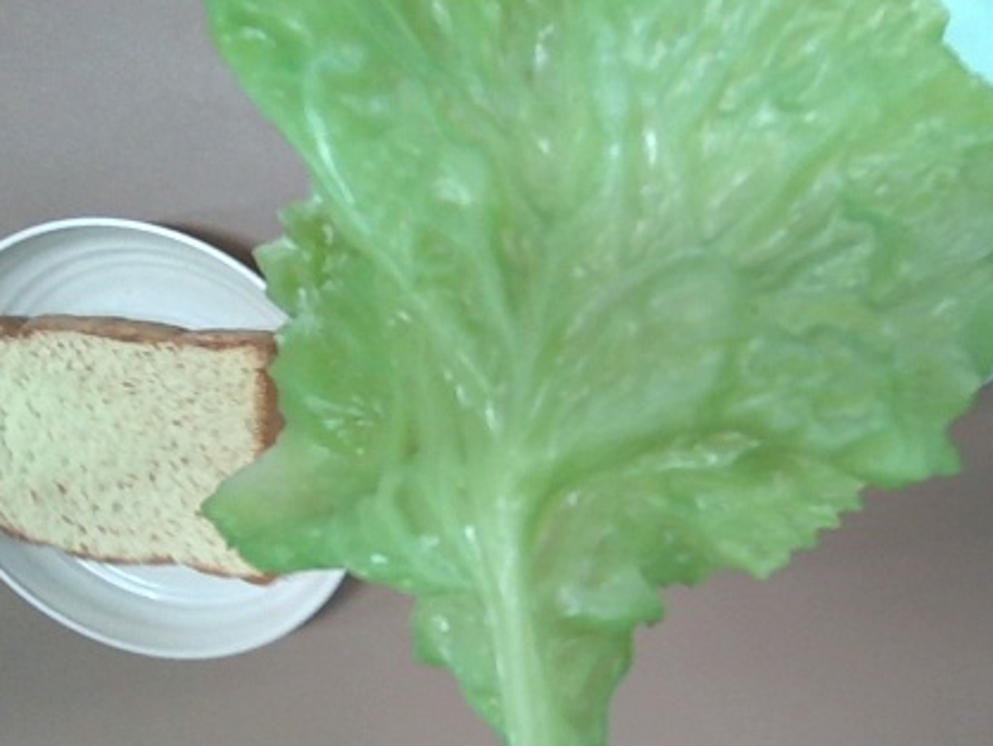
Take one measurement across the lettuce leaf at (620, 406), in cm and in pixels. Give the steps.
True span ~ 10.0 cm
Edges: (281, 406), (968, 406)
Span in pixels = 968 - 281 = 687 px
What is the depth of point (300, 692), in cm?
45.9
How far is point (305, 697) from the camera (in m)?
0.46
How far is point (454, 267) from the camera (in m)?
0.12
